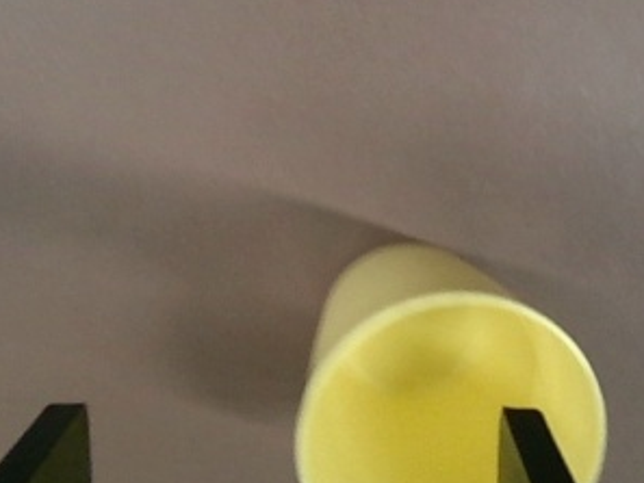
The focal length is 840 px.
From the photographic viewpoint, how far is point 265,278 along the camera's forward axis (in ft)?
0.928

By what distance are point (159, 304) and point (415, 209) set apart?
9.0 cm

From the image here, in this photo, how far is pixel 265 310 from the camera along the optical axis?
0.938 feet

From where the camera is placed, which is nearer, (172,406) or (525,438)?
(525,438)

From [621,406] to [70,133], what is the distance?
210mm

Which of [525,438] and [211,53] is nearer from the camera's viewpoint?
[525,438]

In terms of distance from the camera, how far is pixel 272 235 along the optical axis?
10.98 inches

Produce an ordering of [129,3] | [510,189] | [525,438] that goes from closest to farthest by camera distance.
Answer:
1. [525,438]
2. [129,3]
3. [510,189]

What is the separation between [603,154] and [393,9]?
0.280 ft

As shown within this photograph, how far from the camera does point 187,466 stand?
0.300 m

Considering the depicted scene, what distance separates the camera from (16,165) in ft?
0.884

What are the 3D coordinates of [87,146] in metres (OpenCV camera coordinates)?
(-0.075, -0.031, 0.269)

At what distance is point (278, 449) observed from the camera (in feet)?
0.985

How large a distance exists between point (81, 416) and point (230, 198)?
0.128 m

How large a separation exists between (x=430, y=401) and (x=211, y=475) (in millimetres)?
80

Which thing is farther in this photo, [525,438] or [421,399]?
[421,399]

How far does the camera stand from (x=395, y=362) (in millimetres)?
291

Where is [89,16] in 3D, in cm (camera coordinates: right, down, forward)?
(-7.2, -7.0, 25.8)

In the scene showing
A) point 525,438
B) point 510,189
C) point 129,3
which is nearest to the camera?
point 525,438

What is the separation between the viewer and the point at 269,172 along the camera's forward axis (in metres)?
0.273

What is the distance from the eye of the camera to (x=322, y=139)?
10.67 inches

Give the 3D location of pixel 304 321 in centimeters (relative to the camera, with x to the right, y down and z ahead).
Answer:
(-0.6, 2.6, 28.7)

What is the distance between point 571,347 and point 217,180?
123mm
